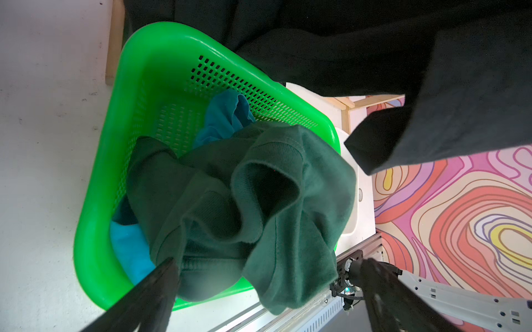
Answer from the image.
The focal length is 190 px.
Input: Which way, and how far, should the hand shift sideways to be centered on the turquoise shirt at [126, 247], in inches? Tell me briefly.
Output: It comes to 4.6 inches to the left.
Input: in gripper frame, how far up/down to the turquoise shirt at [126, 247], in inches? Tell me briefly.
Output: The gripper should go 1.6 inches down.
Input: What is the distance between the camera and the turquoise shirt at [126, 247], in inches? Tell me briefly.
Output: 6.1 inches, roughly.
